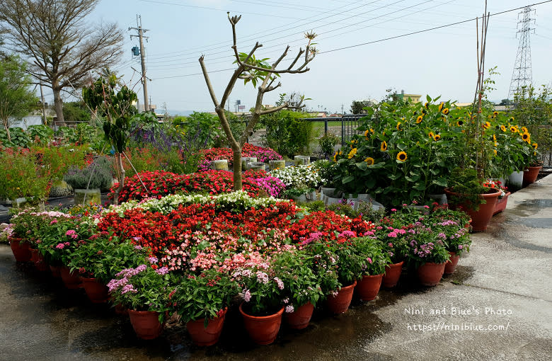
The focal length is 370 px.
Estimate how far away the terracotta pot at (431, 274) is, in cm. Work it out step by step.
Edges: (417, 271), (444, 271)
True span ≈ 25.1 cm
Apparent span = 444 - 417 = 27 px
Depth = focal length * true span / apparent span = 370 * 25.1 / 27 = 344.0 cm
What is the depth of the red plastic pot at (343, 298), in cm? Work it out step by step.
Edges: (327, 305), (356, 284)
True span ≈ 28.9 cm
Apparent span = sqrt((356 - 327)^2 + (305 - 284)^2) = 36 px
Depth = focal length * true span / apparent span = 370 * 28.9 / 36 = 297.0 cm
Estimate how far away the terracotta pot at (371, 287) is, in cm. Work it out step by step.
Edges: (355, 286), (380, 286)
True span ≈ 21.2 cm
Apparent span = 380 - 355 = 25 px
Depth = focal length * true span / apparent span = 370 * 21.2 / 25 = 313.8 cm
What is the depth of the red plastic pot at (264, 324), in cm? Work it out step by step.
Edges: (239, 311), (283, 311)
True span ≈ 30.9 cm
Apparent span = 283 - 239 = 44 px
Depth = focal length * true span / apparent span = 370 * 30.9 / 44 = 259.8 cm
